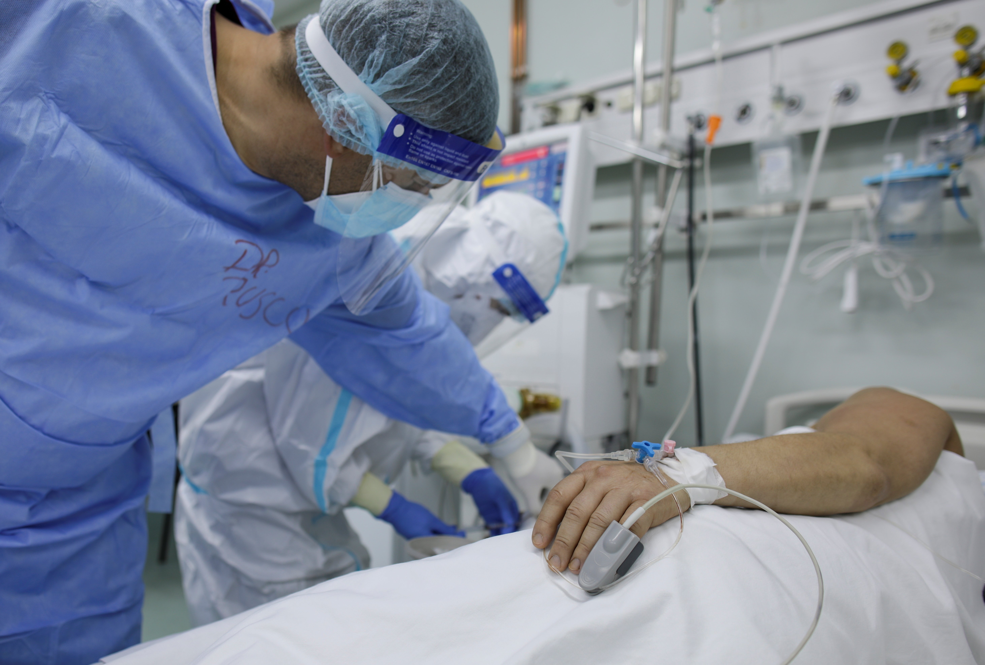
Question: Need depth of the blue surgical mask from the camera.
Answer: About 74.2 centimetres.

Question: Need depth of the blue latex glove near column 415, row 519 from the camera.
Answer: About 116.5 centimetres.

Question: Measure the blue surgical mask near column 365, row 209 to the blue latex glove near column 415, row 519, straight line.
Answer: It's about 61.8 centimetres.

